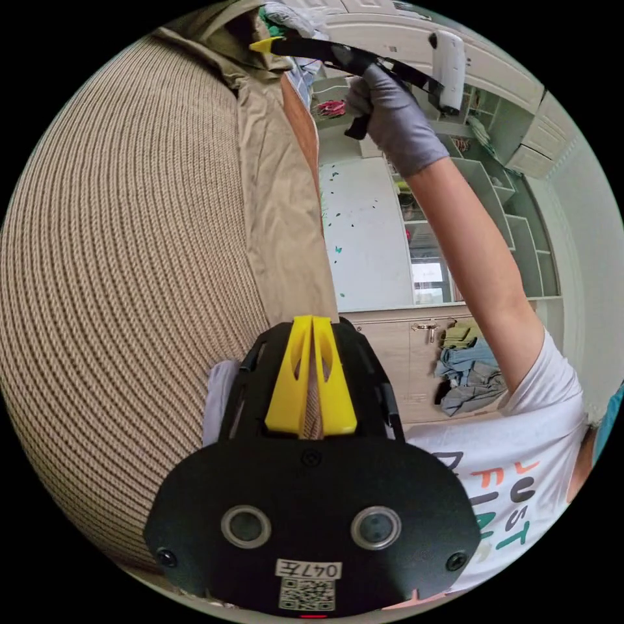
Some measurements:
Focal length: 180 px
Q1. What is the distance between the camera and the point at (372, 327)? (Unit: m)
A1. 2.19 meters

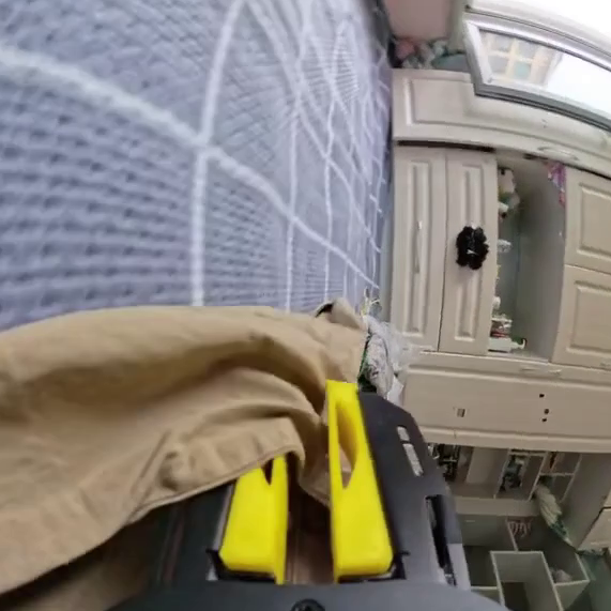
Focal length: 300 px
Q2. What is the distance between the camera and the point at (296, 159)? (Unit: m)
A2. 0.57 meters

